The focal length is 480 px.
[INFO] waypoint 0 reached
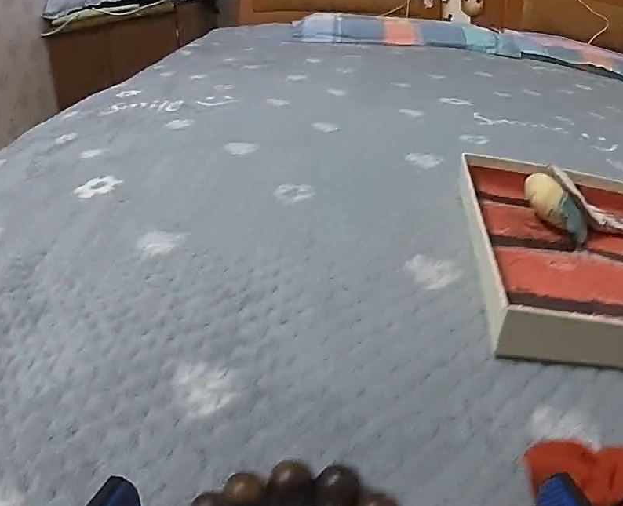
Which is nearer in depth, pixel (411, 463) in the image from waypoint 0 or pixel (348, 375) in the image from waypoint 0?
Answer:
pixel (411, 463) in the image from waypoint 0
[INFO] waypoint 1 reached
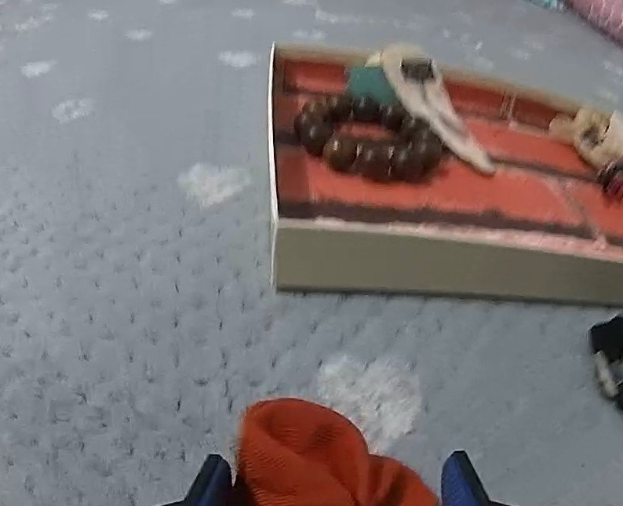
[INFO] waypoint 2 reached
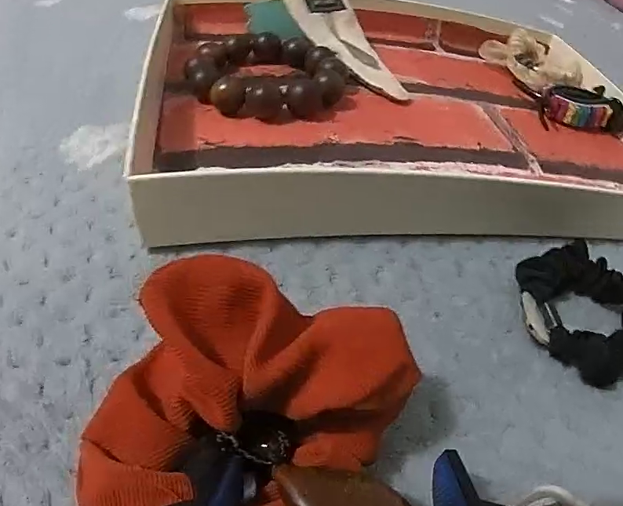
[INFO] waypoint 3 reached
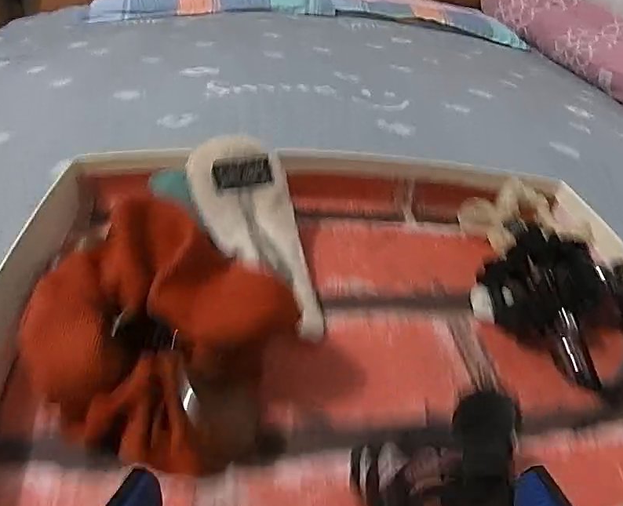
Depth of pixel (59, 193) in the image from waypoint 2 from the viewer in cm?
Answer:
around 20.0 cm
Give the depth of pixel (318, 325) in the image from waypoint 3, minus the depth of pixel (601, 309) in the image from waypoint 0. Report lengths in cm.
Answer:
-8.1 cm
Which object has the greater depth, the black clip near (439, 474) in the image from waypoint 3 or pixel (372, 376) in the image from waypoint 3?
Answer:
pixel (372, 376) in the image from waypoint 3
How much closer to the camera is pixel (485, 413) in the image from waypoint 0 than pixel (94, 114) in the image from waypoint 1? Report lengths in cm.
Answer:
9.8 cm
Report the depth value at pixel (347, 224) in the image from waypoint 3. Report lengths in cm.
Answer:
around 28.7 cm
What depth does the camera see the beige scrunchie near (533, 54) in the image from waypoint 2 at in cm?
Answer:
around 35.5 cm
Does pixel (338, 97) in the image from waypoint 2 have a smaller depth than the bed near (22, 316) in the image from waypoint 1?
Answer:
no
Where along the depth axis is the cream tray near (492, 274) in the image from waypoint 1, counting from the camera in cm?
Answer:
around 20.6 cm
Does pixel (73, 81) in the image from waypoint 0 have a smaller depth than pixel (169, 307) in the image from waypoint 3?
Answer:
no
